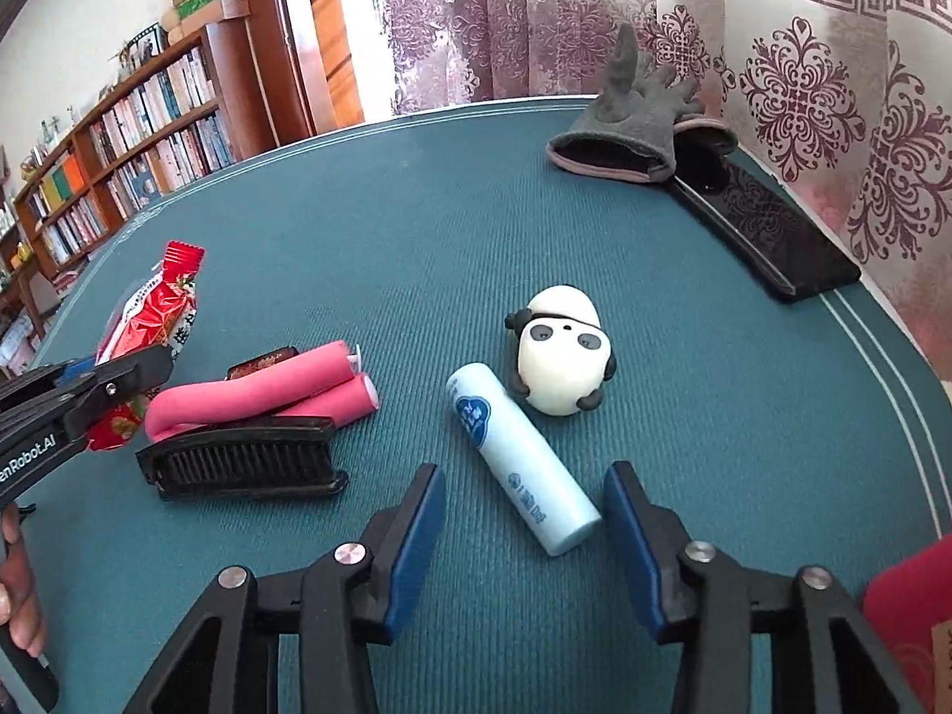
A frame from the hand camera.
Q: From the camera's viewpoint, would 'go left of the grey glove' be a good hint for finding the black phone?
A: No.
Q: If the panda toy were in the middle of the frame, which direction, left or right, would the camera turn to put the black phone there instead?
A: Right.
Q: First claim: the grey glove is not nearer the camera than the panda toy. Second claim: the panda toy is not nearer the camera than the grey glove. Which is mistaken, the first claim or the second claim?
A: The second claim.
